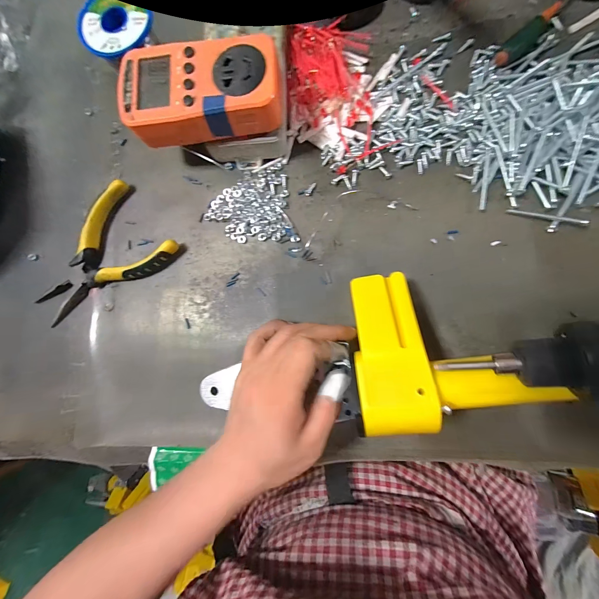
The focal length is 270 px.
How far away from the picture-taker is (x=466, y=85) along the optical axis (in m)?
0.253

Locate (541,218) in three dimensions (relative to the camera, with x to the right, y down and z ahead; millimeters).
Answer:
(210, -71, 235)

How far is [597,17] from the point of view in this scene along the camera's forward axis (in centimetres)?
24.4

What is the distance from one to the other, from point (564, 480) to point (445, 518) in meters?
0.713

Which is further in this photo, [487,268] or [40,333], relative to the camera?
[40,333]

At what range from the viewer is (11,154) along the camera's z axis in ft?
0.979

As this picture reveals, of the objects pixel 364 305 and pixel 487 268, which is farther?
pixel 487 268

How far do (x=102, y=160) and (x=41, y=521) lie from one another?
150.9 cm

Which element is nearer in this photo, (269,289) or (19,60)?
(269,289)

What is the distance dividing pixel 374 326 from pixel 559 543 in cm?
127.0

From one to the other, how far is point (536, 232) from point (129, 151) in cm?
40.1

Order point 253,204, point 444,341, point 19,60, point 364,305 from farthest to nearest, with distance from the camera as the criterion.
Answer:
point 19,60, point 253,204, point 444,341, point 364,305

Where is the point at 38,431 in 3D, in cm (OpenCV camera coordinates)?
(-26.0, 13.2, 27.0)

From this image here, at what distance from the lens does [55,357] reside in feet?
0.873

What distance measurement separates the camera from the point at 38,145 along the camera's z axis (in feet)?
0.982

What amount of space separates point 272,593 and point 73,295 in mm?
298

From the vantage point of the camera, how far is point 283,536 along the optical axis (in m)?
0.236

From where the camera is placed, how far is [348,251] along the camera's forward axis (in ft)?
0.820

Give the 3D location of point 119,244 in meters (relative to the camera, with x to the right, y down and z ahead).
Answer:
(-0.185, -0.056, 0.278)

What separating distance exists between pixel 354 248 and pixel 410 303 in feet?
0.250

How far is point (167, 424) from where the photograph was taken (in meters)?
0.249

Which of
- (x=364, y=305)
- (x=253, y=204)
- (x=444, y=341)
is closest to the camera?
(x=364, y=305)

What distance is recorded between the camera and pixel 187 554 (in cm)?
18.0
